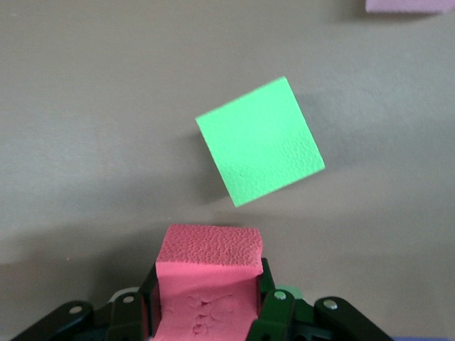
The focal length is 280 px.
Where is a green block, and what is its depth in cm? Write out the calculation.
Position in the image: (258, 138)
Endpoints: (240, 97), (281, 187)
Size in pixels = √((281 - 240)² + (187 - 97)²) = 99 px
True size ≈ 6.0 cm
Distance = focal length × true size / size in pixels = 280 × 6.0 / 99 = 17.0 cm
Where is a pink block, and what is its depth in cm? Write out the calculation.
Position in the image: (209, 266)
Endpoints: (159, 282), (256, 285)
Size in pixels = √((256 - 159)² + (285 - 282)²) = 97 px
True size ≈ 4.7 cm
Distance = focal length × true size / size in pixels = 280 × 4.7 / 97 = 13.6 cm
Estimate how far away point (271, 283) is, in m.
0.129
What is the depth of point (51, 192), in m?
0.240
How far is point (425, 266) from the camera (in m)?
0.226
